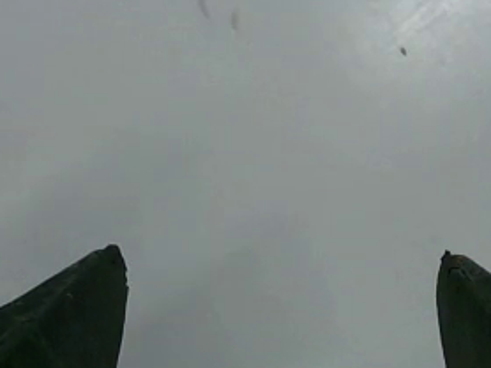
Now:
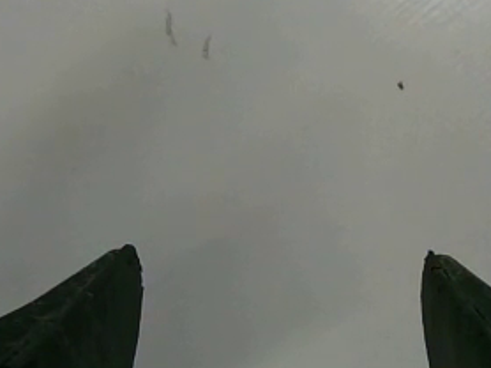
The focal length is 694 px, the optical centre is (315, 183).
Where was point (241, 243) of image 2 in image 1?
[263, 193]
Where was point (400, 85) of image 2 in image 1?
[402, 50]
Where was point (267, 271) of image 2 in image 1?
[287, 220]
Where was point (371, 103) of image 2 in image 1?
[378, 66]
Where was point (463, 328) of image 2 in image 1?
on the gripper
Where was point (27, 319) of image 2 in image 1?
on the gripper
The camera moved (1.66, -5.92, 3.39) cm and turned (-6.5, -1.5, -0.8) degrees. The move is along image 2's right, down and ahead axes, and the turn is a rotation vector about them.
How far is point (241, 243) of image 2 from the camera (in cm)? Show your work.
In image 1: (263, 193)
Lens distortion: small
Without the rotation = (263, 193) rotated by (6.5, 1.5, 0.8) degrees = (281, 113)
Shift in y = 113 − 243 = -130 px
Pixels from centre = 113 − 183 = -70 px
Depth = (focal length × move down − pixels from centre × move ahead) / shift = (694 × (-5.92) − (-70) × 3.39) / (-130) = (-4108.48 − (-237.3)) / (-130) = -3871.18 / (-130) = 29.8 cm
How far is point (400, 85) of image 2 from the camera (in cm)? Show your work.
In image 1: (402, 50)
Lens distortion: small
Without the rotation = (402, 50) rotated by (6.5, 1.5, 0.8) degrees = (426, -33)
Shift in y = -33 − 85 = -118 px
Pixels from centre = -33 − 183 = -216 px
Depth = (focal length × move down − pixels from centre × move ahead) / shift = (694 × (-5.92) − (-216) × 3.39) / (-118) = (-4108.48 − (-732.24)) / (-118) = -3376.24 / (-118) = 28.6 cm
